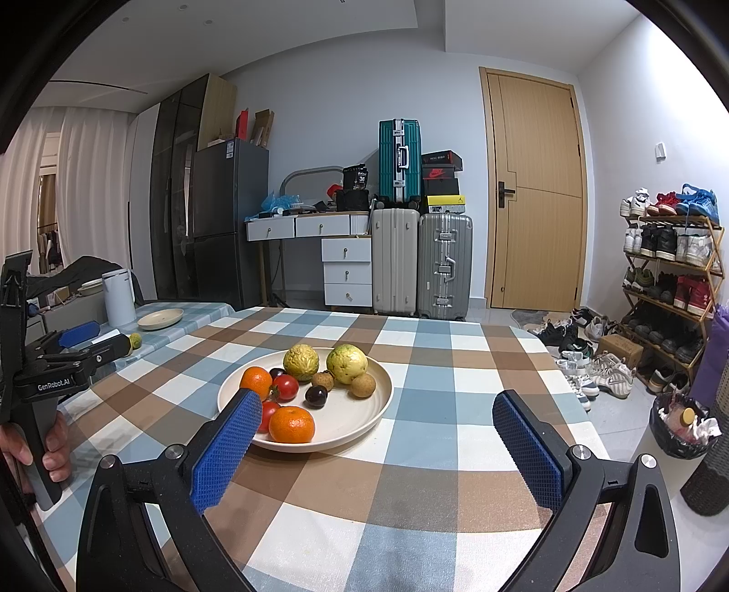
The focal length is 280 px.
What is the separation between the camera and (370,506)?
0.576 ft

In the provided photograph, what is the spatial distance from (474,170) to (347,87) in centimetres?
135.0

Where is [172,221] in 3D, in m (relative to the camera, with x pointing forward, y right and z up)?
(2.049, -1.980, 0.907)

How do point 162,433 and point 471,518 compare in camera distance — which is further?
point 162,433

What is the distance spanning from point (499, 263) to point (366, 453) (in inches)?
87.39

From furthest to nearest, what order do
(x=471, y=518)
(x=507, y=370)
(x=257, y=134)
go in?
(x=257, y=134) > (x=507, y=370) > (x=471, y=518)

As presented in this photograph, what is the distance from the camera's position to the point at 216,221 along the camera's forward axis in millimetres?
1897

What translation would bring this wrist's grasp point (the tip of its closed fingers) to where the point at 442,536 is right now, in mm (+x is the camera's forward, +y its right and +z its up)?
(16, 44, -117)

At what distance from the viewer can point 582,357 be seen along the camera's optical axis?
3.297ft

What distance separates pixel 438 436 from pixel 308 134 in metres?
2.585

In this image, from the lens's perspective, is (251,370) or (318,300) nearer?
(251,370)

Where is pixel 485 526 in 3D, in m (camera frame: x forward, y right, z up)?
(0.148, 0.078, -0.152)

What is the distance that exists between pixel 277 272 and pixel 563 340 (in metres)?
2.278

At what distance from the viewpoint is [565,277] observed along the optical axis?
6.676ft

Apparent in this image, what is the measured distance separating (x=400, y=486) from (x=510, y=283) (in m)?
2.292

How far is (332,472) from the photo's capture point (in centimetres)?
20.8

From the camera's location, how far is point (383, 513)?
0.168 meters

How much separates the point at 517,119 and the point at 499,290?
5.013ft

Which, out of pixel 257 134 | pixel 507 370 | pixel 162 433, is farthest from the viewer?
pixel 257 134

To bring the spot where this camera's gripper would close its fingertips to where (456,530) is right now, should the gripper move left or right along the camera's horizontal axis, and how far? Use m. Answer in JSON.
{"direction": "right", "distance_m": 0.055}

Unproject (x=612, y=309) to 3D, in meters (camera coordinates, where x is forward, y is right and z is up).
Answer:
(1.589, 1.806, 0.047)

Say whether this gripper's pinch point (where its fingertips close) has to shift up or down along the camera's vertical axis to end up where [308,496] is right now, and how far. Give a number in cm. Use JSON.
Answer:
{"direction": "down", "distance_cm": 10.5}

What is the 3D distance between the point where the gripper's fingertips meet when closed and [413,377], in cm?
24.7

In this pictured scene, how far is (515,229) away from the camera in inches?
79.37

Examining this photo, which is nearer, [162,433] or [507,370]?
[162,433]

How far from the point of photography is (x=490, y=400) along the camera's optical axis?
11.99 inches

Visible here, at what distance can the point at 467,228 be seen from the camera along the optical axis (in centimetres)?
163.0
